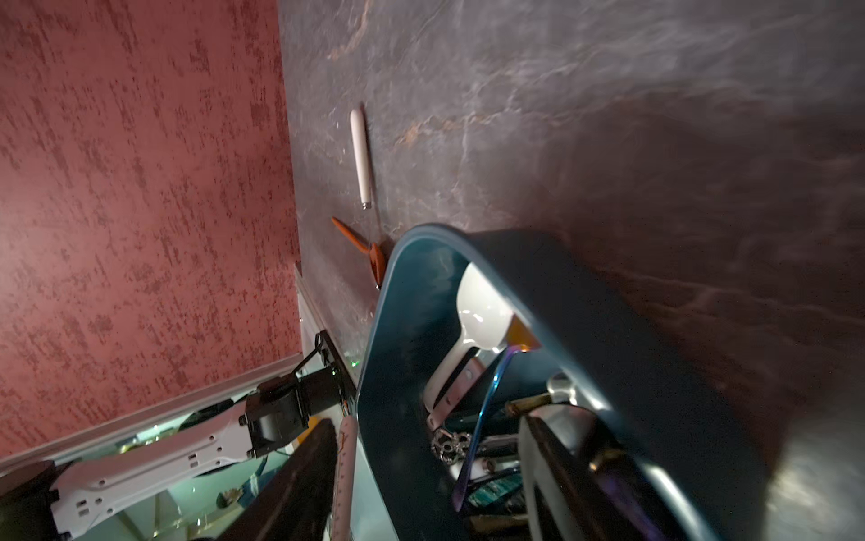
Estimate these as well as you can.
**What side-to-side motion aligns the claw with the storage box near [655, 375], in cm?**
right by 7.0

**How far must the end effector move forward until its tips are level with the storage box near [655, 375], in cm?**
0.7

